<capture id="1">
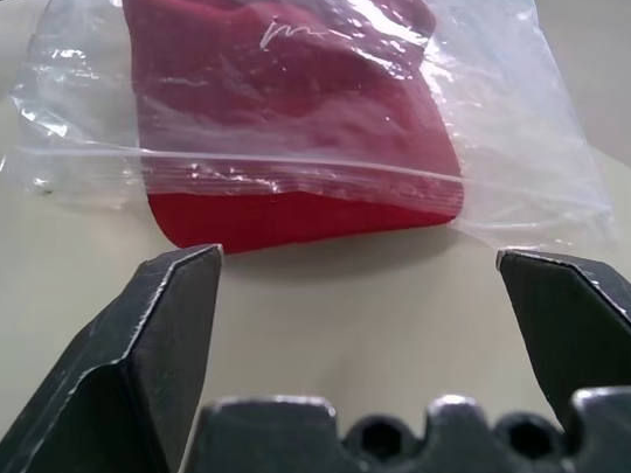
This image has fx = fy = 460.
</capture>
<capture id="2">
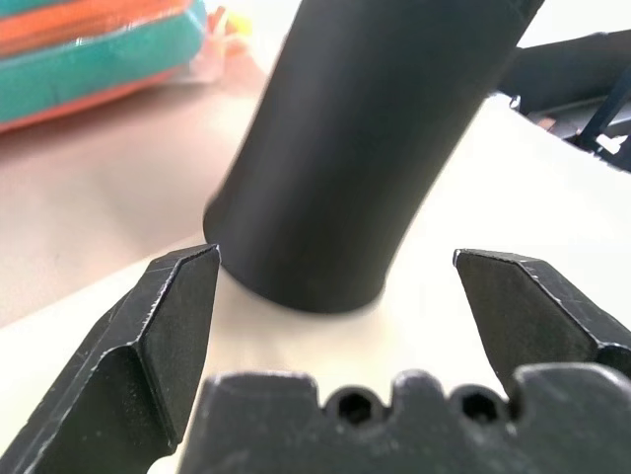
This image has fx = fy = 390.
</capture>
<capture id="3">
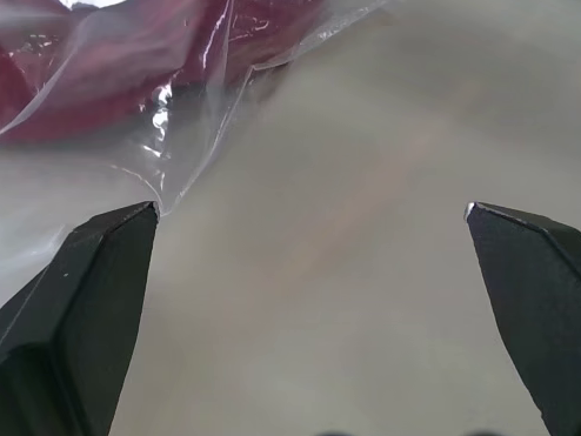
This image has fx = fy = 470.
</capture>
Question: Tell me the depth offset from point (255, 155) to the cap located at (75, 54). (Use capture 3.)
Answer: -28 mm

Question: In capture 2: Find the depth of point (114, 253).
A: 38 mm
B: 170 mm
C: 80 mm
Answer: B

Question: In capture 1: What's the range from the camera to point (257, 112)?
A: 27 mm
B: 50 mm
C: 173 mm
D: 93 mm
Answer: C

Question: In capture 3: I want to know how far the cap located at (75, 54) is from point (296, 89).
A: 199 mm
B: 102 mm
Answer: B

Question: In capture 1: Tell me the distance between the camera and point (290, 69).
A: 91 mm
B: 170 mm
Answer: B

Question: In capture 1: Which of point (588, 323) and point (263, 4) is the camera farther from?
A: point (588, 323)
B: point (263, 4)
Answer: B

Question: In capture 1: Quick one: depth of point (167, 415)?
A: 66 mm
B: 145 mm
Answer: A

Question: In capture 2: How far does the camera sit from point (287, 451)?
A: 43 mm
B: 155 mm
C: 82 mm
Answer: A

